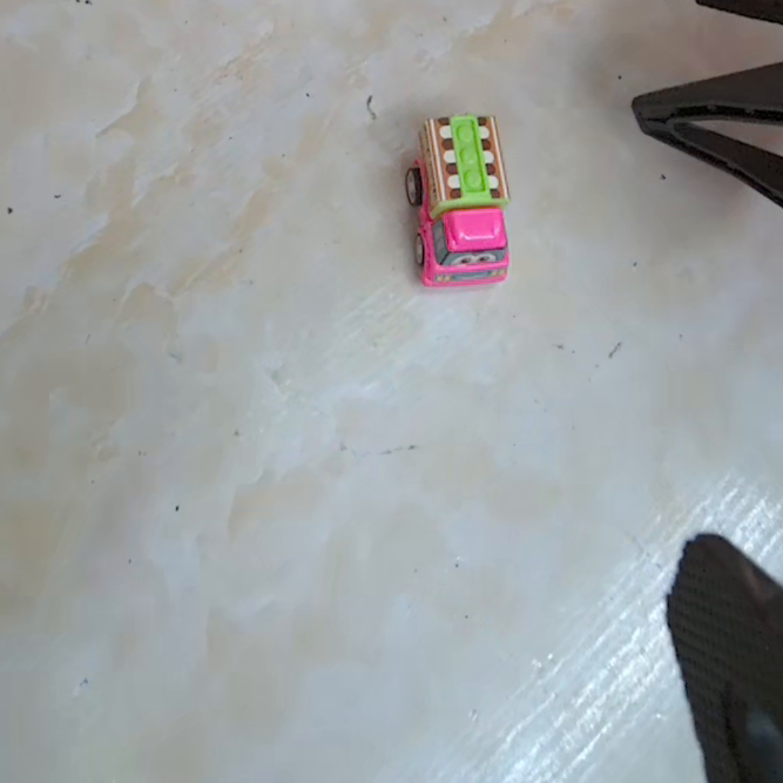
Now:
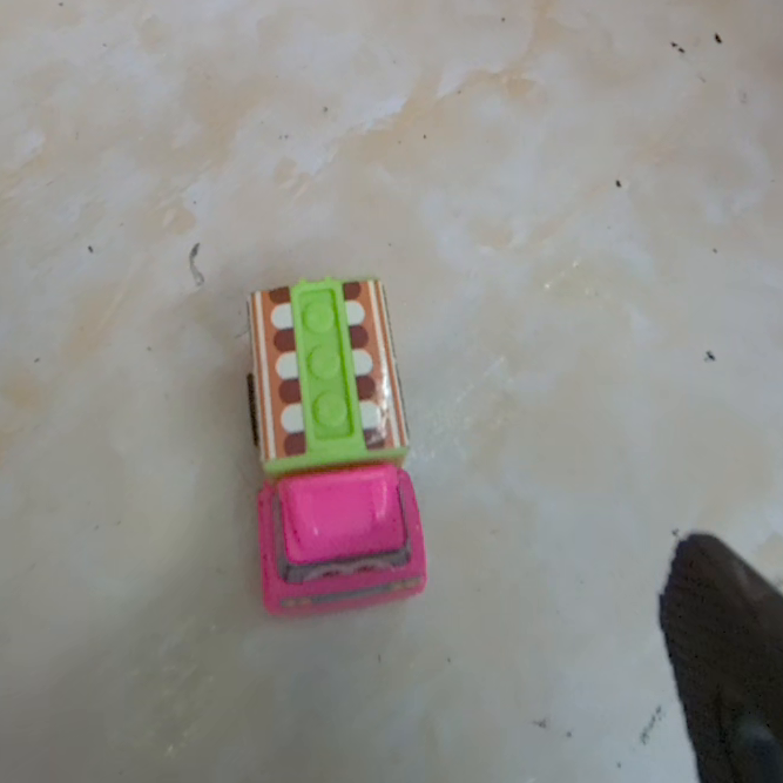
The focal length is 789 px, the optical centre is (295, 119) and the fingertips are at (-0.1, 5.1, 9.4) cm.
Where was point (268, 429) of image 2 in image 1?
[439, 187]
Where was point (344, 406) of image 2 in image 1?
[480, 177]
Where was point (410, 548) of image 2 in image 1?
[505, 252]
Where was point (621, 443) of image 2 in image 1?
[610, 217]
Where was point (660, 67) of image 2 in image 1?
[651, 7]
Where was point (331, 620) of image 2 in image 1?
[456, 291]
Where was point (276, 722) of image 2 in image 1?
[426, 338]
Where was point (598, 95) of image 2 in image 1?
[611, 22]
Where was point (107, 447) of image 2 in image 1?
[328, 203]
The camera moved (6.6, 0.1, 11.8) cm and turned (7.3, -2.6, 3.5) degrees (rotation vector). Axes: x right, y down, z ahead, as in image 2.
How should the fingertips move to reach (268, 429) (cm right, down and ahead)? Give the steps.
In image 1: (439, 187)
Lens distortion: small
Without the rotation = (439, 187) rotated by (-7.3, 2.6, -3.5) degrees = (487, 281)
Disparity in x = 487 - 268 = 219 px
Pixels from centre = 487 - 295 = 192 px
Depth = (focal length × move right - pixels from centre × move ahead) / disparity = (789 × 6.6 - 192 × 11.8) / 219 = (5207.4 - 2265.6) / 219 = 2941.8 / 219 = 13.4 cm
Right of the camera ≈ -0.5 cm
Down from the camera ≈ 4.9 cm
Offset = (right, down, depth) - fingertips = (-0.5, 4.9, 13.4) - (-0.1, 5.1, 9.4) = (-0.4, -0.2, 4.0) cm
Between the fingers? no
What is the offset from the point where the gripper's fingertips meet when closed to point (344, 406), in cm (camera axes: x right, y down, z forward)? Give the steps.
In image 1: (480, 177)
Lens distortion: small
Without the rotation = (480, 177) rotated by (-7.3, 2.6, -3.5) degrees = (528, 268)
Disparity in x = 528 - 344 = 184 px
Pixels from centre = 528 - 295 = 233 px
Depth = (focal length × move right - pixels from centre × move ahead) / disparity = (789 × 6.6 - 233 × 11.8) / 184 = (5207.4 - 2749.4) / 184 = 2458 / 184 = 13.4 cm
Right of the camera ≈ 0.8 cm
Down from the camera ≈ 4.6 cm
Offset = (right, down, depth) - fingertips = (0.8, 4.6, 13.4) - (-0.1, 5.1, 9.4) = (0.9, -0.5, 4.0) cm
Between the fingers? no
